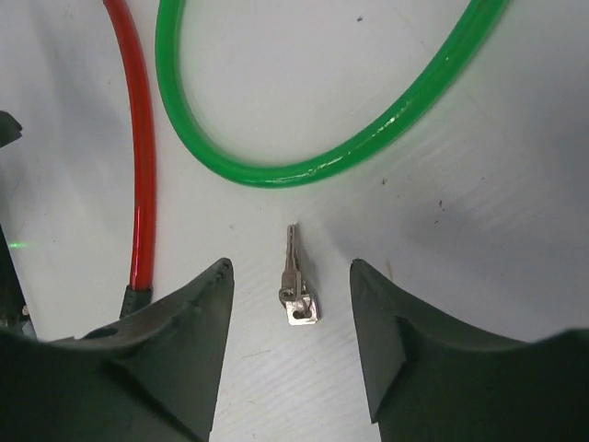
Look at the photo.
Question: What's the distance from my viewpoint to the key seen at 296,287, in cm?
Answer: Somewhere near 18 centimeters.

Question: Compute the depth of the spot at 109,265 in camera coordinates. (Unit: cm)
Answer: About 30 centimeters.

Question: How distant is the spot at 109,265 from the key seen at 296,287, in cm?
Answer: Approximately 19 centimeters.

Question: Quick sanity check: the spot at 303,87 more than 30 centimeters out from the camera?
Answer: No.

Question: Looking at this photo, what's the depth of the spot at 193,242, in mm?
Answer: It's 237 millimeters away.

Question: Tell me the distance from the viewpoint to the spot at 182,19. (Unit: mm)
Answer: It's about 232 millimeters away.

